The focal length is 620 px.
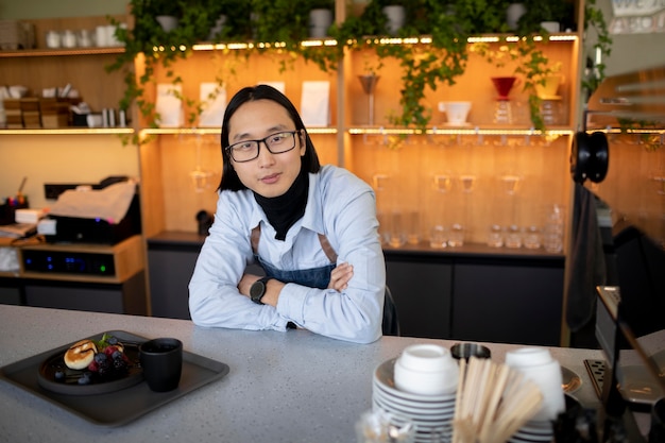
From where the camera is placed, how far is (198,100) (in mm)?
4141

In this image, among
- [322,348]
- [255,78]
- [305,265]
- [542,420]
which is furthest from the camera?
[255,78]

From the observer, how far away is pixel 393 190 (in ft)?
13.2

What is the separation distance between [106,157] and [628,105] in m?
3.84

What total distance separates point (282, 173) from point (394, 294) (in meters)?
1.91

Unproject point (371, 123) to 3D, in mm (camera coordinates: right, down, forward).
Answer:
(237, -598, 3775)

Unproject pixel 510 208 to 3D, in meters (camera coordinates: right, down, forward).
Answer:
(1.12, -0.08, 3.88)

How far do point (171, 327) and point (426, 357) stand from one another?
1041 mm

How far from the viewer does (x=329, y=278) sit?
214 centimetres

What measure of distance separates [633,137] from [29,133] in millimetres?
4211

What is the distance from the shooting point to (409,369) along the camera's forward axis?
1030mm

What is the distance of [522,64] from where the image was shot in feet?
12.0

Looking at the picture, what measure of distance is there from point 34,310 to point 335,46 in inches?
91.0

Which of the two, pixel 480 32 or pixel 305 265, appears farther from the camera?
pixel 480 32

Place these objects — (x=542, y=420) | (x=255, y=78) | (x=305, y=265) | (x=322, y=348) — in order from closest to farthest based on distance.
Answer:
(x=542, y=420), (x=322, y=348), (x=305, y=265), (x=255, y=78)

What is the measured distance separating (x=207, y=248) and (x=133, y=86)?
217 cm

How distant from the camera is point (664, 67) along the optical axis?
1.03 m

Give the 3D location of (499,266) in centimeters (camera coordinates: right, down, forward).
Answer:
(98, 26, 361)

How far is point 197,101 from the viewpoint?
4082 millimetres

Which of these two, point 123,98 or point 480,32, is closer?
point 480,32

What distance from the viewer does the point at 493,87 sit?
3.79m

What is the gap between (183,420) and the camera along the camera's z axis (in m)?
1.27

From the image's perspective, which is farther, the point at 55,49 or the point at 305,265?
the point at 55,49
